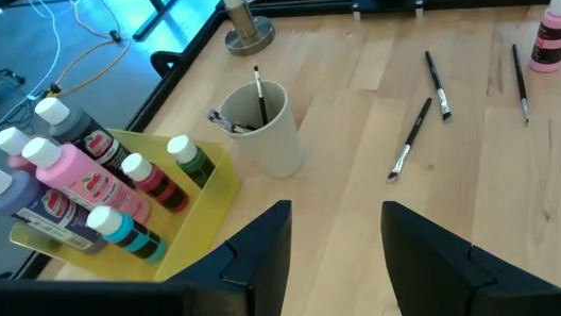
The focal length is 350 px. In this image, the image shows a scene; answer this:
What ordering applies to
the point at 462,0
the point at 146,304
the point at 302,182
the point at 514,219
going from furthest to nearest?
1. the point at 462,0
2. the point at 302,182
3. the point at 514,219
4. the point at 146,304

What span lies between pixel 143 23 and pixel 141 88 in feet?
2.922

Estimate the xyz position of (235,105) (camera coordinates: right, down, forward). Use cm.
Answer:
(-5.3, -6.2, 41.4)

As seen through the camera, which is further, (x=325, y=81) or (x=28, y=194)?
(x=325, y=81)

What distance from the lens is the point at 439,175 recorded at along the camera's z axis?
14.90 inches

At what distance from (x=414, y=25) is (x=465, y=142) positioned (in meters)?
0.250

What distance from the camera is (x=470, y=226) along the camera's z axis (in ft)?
1.098

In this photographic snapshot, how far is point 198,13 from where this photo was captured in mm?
2788

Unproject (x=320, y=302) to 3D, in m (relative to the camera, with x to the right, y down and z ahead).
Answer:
(0.040, 0.145, 0.343)

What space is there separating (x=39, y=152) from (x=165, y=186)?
13.2 centimetres

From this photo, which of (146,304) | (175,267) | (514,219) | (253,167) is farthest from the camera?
(253,167)

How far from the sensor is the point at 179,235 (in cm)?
36.6

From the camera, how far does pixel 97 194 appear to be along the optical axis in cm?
41.6

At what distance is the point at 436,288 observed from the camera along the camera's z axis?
2.72 inches

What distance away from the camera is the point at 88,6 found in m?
3.597

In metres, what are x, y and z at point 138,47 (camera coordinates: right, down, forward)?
(-1.104, -0.864, 2.749)

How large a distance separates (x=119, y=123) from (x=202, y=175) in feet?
6.559

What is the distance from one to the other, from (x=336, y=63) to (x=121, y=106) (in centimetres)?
209.0

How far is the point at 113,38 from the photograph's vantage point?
2948 millimetres

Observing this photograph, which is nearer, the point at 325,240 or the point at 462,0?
the point at 325,240

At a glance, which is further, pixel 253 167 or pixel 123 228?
pixel 253 167

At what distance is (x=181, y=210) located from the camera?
0.473 m

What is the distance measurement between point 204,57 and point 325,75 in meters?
0.274
